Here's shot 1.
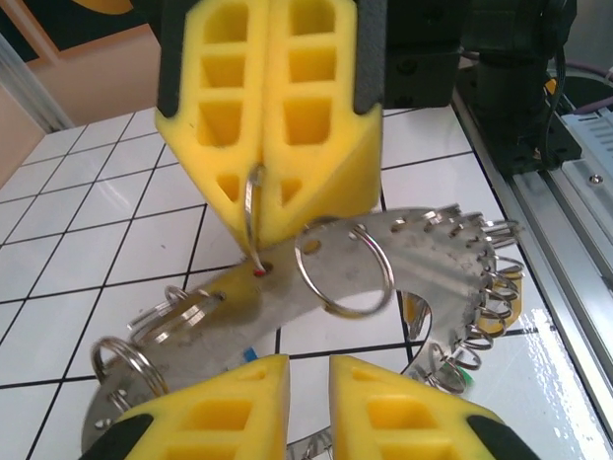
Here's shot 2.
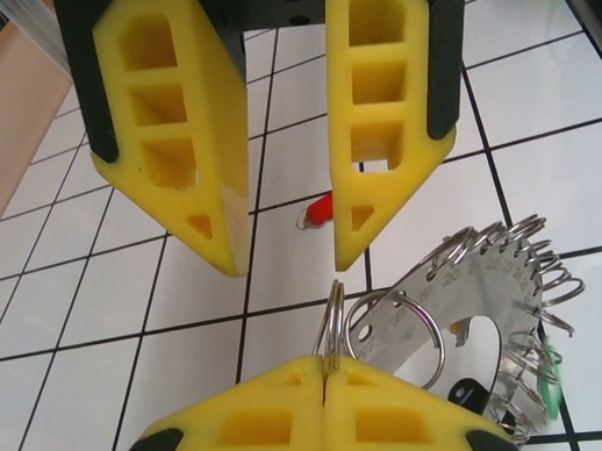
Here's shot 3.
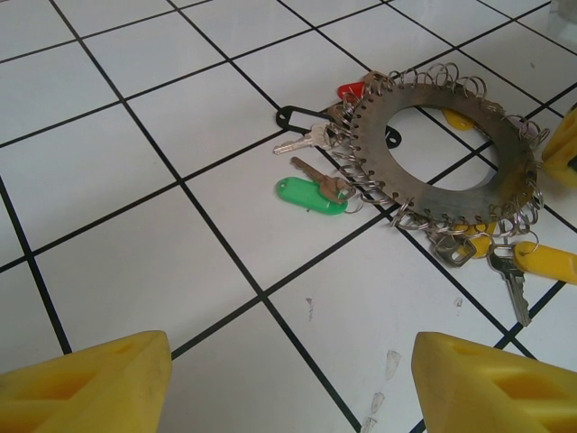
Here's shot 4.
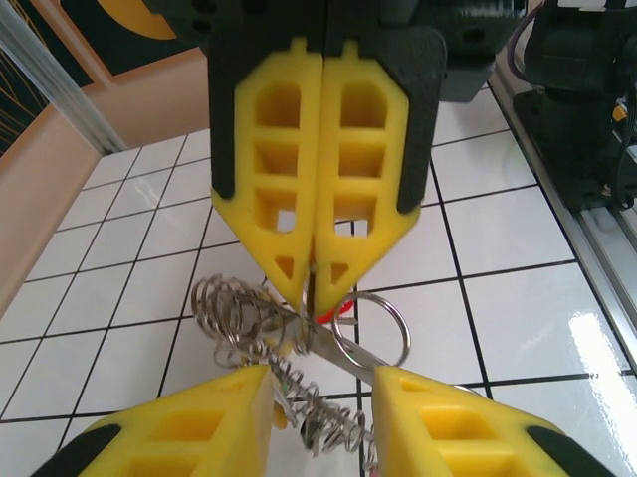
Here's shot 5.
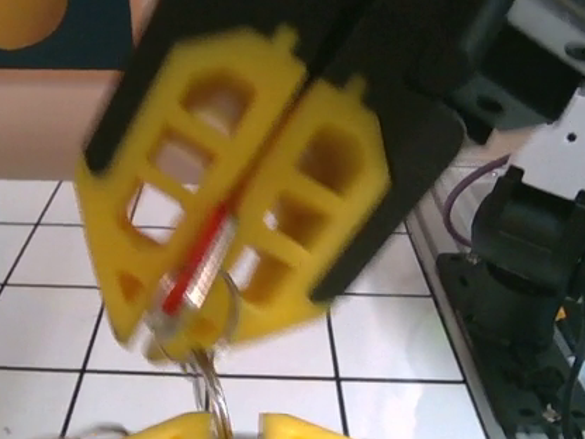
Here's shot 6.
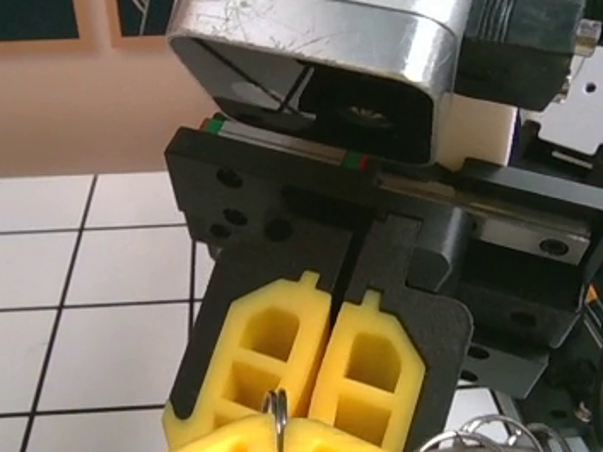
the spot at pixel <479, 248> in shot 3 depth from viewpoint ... 0.23 m
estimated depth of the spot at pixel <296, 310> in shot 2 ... 0.34 m
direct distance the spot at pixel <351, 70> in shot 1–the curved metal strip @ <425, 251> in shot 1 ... 0.05 m
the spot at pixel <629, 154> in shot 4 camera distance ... 0.39 m
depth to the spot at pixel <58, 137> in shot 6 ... 0.72 m
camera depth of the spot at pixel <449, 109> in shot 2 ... 0.09 m
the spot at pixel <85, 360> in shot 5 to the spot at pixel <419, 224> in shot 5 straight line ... 0.38 m
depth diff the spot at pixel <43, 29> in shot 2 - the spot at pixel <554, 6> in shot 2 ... 0.38 m
